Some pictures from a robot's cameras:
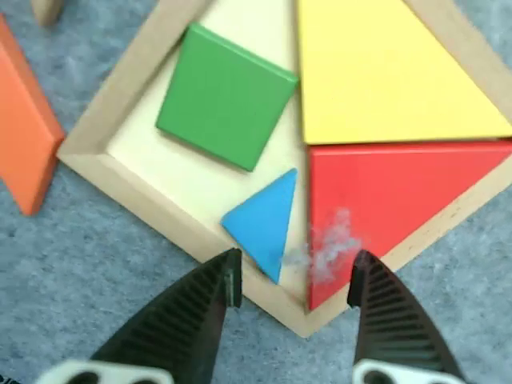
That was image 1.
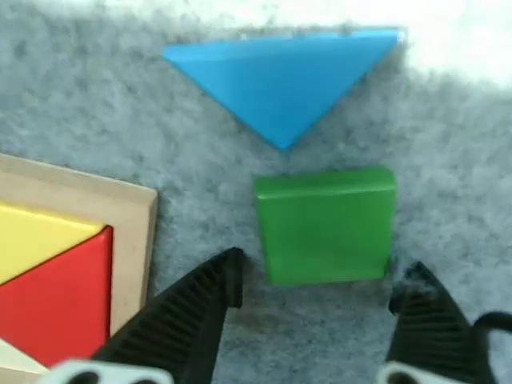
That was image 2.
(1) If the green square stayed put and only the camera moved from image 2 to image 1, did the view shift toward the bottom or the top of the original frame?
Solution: the bottom
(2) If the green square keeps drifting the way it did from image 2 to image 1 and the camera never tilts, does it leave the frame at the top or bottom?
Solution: top
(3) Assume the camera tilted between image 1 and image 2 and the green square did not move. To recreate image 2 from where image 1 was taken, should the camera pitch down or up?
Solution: up
